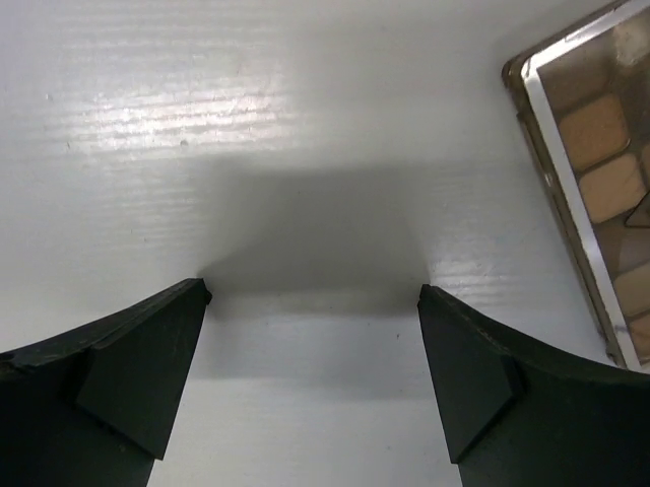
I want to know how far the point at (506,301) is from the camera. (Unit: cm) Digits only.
15.4
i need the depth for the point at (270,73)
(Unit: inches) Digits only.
5.0
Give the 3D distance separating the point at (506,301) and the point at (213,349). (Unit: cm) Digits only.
11.8
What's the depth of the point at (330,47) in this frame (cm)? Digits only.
12.5
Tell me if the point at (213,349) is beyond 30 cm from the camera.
no
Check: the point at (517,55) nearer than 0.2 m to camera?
yes
